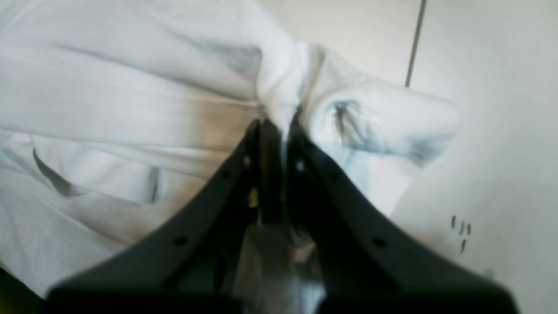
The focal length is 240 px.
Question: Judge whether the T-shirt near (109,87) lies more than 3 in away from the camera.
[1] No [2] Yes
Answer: [2]

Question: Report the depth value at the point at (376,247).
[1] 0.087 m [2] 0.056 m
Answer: [2]

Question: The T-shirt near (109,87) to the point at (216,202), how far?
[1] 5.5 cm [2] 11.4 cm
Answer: [2]

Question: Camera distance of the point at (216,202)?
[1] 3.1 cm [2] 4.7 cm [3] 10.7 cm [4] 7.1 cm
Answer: [4]

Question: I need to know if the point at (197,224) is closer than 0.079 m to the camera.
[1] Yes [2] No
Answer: [1]

